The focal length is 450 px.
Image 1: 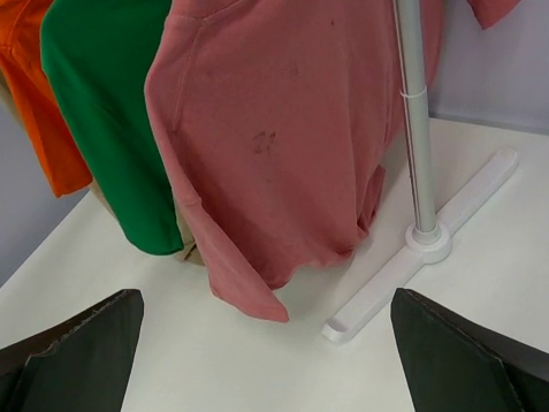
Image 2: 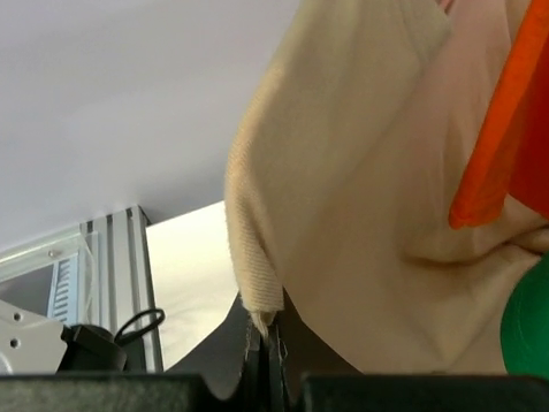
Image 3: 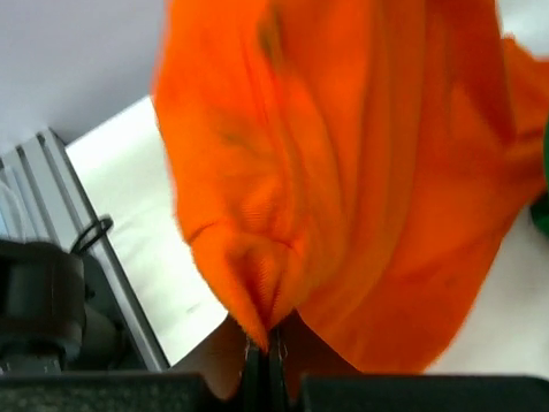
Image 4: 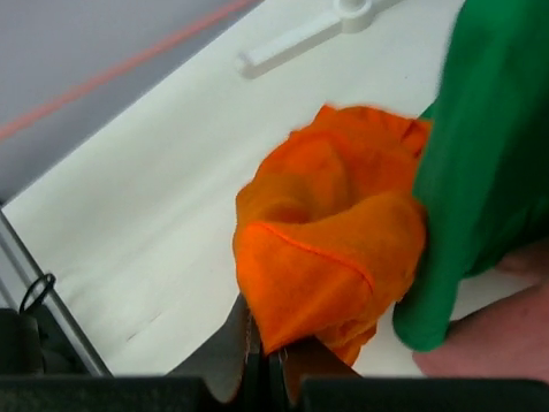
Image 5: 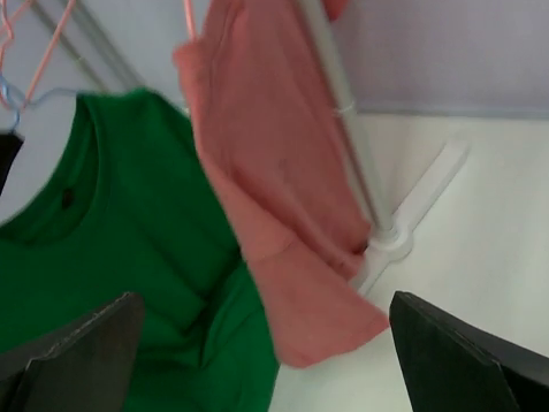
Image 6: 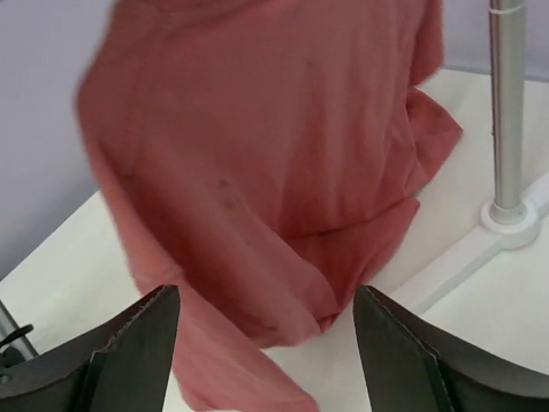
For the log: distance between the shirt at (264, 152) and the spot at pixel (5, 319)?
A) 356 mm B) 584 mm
B
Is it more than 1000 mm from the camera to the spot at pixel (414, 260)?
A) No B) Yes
A
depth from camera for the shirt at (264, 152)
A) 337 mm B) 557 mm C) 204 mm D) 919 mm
A
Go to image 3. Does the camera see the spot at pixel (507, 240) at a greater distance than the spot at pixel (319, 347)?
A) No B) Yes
B
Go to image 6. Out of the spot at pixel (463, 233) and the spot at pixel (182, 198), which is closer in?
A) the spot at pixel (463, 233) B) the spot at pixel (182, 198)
B
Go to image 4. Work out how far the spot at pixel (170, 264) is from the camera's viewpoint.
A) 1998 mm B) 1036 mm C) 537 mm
C
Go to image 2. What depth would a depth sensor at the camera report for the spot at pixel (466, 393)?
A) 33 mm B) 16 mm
A
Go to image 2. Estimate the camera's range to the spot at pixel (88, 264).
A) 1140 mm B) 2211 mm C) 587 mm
C
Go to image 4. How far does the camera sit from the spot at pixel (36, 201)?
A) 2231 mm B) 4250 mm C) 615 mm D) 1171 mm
C
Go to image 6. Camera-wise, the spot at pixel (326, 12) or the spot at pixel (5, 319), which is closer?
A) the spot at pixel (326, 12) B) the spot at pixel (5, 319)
A
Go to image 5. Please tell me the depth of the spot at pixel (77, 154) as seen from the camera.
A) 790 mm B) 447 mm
B
